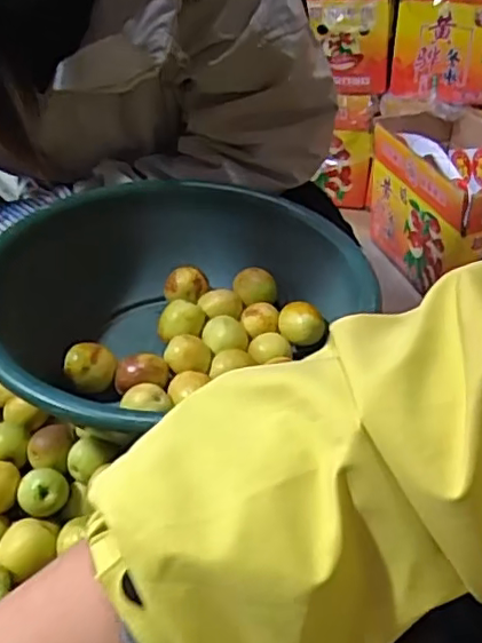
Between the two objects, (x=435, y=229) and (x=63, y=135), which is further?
(x=435, y=229)

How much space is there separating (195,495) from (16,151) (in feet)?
1.53

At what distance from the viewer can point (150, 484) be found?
0.27 m

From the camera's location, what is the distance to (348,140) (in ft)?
4.73

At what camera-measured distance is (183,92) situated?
2.139 feet

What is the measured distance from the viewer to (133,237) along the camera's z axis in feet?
1.86

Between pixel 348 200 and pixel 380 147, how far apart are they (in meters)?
0.24

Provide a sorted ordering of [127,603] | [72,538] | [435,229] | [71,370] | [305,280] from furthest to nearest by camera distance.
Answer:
[435,229] > [305,280] > [71,370] > [72,538] > [127,603]

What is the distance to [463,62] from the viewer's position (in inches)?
50.03

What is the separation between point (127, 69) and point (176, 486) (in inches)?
16.43

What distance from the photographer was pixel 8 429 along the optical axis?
1.570ft

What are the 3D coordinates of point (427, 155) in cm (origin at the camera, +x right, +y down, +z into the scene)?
(34.2, -30.4, 121.6)

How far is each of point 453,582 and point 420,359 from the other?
0.303 feet

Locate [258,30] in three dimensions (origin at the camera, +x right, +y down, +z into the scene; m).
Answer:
(0.015, -0.251, 0.579)

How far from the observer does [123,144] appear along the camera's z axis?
70.8 cm

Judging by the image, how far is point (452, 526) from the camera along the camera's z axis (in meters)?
0.25

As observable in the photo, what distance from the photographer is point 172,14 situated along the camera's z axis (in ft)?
1.86

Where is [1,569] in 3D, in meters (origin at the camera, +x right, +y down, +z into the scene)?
(-0.137, 0.142, 0.393)

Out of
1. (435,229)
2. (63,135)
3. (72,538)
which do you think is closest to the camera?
(72,538)

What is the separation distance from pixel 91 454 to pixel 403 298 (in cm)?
106.8

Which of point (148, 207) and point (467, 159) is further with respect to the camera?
point (467, 159)

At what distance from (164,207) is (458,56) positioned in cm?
94.2

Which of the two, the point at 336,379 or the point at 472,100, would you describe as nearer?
the point at 336,379
